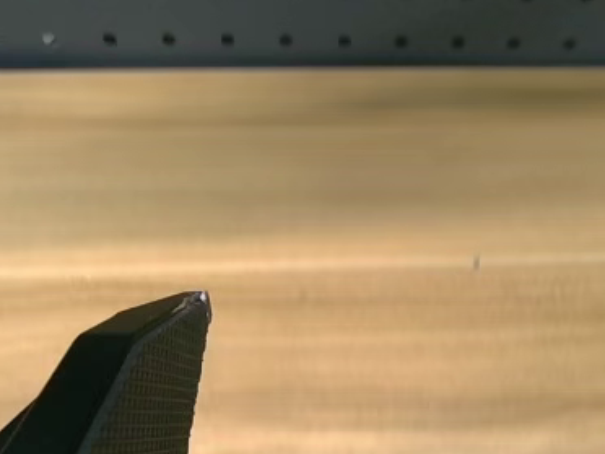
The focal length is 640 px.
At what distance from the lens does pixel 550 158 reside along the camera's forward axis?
24.5cm

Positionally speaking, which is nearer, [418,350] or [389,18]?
[418,350]

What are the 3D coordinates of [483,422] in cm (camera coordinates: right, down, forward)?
(5.5, 5.9, 18.8)

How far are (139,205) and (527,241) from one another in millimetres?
143

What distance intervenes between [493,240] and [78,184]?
0.16m

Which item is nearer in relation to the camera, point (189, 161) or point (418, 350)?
point (418, 350)

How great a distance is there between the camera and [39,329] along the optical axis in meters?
0.22

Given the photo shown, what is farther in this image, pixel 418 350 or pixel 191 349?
pixel 418 350

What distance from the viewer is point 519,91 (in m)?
0.27

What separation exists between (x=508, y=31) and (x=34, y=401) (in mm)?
245

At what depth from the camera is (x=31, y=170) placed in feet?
0.85

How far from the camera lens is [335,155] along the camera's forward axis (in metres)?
0.25

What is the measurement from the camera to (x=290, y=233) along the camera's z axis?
0.763 feet

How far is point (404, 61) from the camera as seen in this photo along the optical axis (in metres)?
0.28

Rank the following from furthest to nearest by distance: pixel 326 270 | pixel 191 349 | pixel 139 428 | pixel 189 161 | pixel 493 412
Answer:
1. pixel 189 161
2. pixel 326 270
3. pixel 493 412
4. pixel 191 349
5. pixel 139 428

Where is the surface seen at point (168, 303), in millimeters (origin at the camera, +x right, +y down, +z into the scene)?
(-20, 12, 100)

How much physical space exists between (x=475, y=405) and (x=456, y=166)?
0.315ft

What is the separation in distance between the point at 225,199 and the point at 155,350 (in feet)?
0.53

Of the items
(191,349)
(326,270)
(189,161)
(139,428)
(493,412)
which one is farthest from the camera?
(189,161)

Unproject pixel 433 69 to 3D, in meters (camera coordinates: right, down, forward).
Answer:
(0.057, -0.069, 0.278)

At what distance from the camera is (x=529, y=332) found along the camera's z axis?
0.20 meters

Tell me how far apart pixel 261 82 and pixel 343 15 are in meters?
0.04

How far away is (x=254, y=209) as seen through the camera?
0.788 feet
